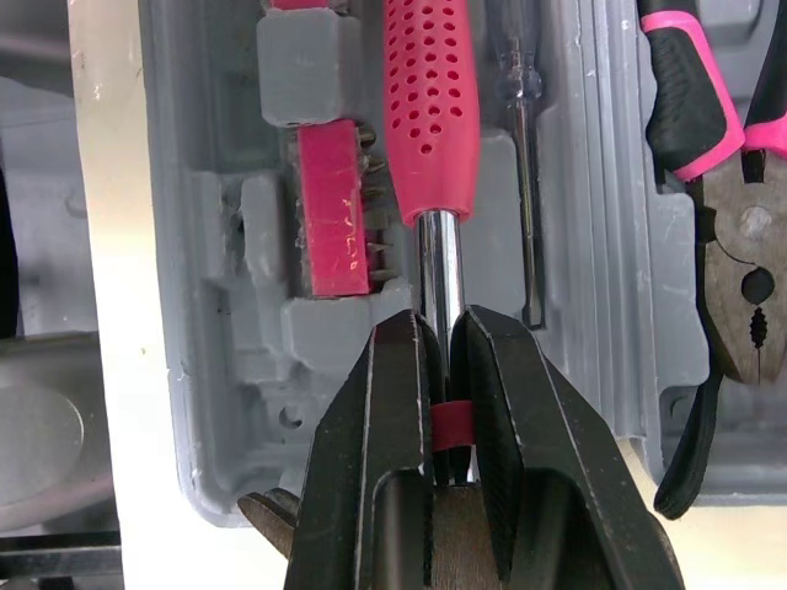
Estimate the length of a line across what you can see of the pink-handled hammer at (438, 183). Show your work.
Physical size ~ 1.8 cm
Edge pixels: (394, 183), (475, 183)
Size in pixels = 475 - 394 = 81 px
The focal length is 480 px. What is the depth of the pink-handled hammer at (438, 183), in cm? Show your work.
Depth = focal length * physical size / size in pixels = 480 * 1.8 / 81 = 10.7 cm
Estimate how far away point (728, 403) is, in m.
0.131
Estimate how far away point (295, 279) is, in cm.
13.8
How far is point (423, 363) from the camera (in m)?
0.074
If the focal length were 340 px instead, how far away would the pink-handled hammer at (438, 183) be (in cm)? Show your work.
Depth = focal length * physical size / size in pixels = 340 * 1.8 / 81 = 7.6 cm
